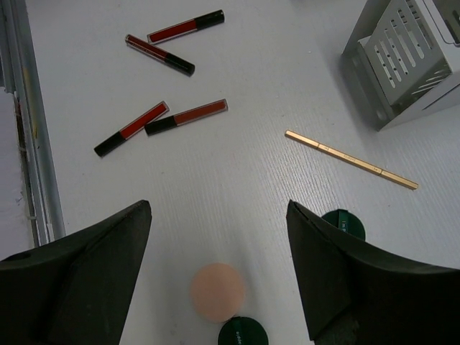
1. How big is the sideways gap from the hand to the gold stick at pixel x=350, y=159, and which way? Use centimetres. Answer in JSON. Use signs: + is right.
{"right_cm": 14.0}
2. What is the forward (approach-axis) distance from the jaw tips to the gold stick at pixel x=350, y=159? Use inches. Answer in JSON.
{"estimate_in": 5.2}
